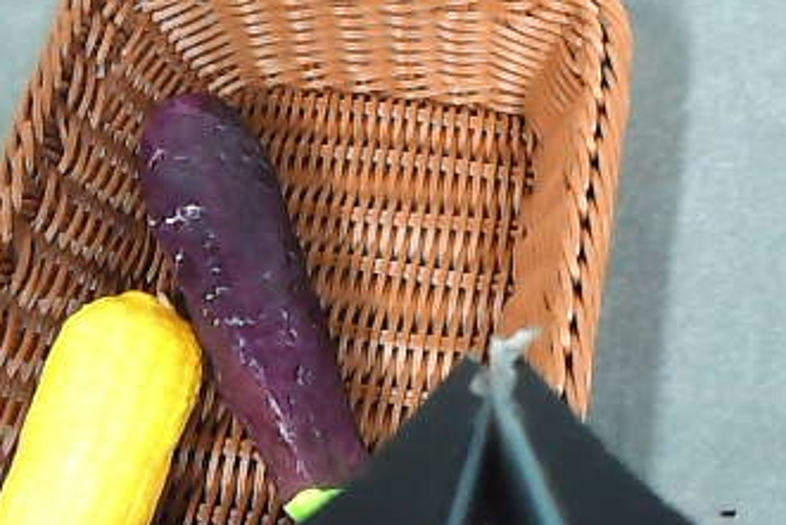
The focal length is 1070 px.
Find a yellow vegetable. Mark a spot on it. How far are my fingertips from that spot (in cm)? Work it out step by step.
Where the fingertips would meet: pixel (504, 379), depth ~ 13.4 cm
Yellow vegetable: pixel (96, 438), depth ~ 30.9 cm
Forward = object depth - fingertip depth = 30.9 - 13.4 = 17.5 cm
Right of the fingertips ~ -11.7 cm
Down from the fingertips ~ 5.1 cm
Straight-line distance = sqrt(forward**2 + right**2 + down**2) = sqrt(17.5**2 + (-11.7)**2 + 5.1**2) = 21.7 cm
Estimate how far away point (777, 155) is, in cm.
39.0
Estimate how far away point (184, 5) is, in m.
0.379
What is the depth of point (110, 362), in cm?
31.7
